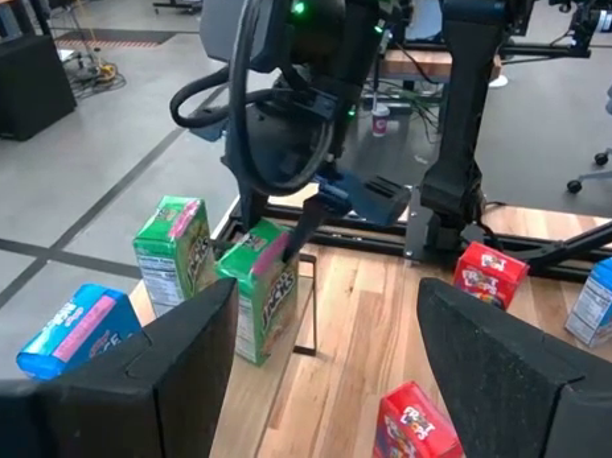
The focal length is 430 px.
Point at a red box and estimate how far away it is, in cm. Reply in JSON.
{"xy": [491, 273], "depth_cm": 52.8}
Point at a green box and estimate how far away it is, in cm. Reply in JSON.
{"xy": [253, 264], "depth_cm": 33.6}
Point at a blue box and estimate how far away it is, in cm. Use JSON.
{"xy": [94, 324], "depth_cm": 29.9}
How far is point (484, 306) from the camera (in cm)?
8.7
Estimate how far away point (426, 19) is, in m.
1.83
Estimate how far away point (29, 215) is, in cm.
235.1
